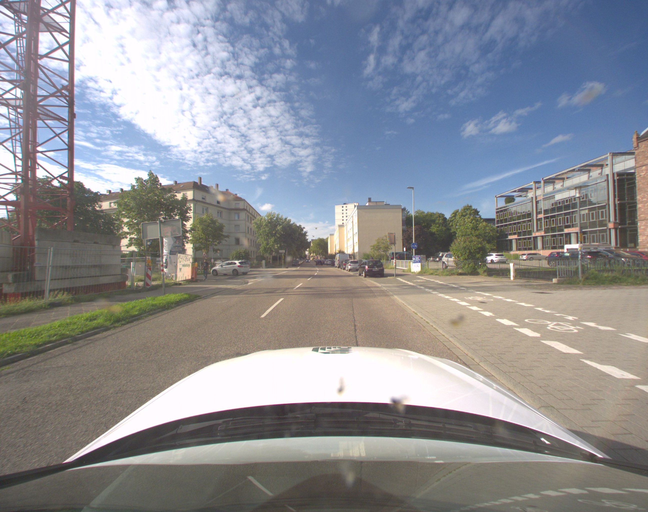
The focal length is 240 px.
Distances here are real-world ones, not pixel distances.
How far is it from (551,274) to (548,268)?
0.97 meters

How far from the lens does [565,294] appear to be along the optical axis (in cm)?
868

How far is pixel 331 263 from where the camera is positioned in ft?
210

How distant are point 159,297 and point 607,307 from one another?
1419cm

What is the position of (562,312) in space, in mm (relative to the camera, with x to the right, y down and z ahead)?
(5858, 1422, 6072)

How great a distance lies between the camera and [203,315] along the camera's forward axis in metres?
6.87

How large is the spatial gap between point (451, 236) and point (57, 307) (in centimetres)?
7695

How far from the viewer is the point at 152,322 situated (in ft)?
20.9

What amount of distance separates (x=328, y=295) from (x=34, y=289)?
11.5 metres

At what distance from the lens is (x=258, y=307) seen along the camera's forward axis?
7.71 m

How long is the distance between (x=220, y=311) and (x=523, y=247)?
69012 mm

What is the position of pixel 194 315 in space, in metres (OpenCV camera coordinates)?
(-3.94, 1.75, 7.11)

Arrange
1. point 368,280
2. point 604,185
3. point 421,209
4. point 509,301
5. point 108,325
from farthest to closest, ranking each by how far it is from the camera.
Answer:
1. point 421,209
2. point 604,185
3. point 368,280
4. point 509,301
5. point 108,325

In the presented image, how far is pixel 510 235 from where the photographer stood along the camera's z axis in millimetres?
59550

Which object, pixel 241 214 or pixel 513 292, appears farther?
pixel 241 214

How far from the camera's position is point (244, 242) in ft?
194

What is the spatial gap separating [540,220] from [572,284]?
5362 centimetres

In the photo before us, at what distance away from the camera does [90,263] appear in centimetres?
1165

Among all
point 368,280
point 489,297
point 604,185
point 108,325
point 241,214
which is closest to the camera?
point 108,325

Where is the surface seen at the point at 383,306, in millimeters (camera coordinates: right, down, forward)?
(1655, 1540, 7297)

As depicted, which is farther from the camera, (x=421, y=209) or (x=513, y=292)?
(x=421, y=209)

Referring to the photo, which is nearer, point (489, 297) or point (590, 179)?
point (489, 297)

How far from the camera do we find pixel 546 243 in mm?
49752
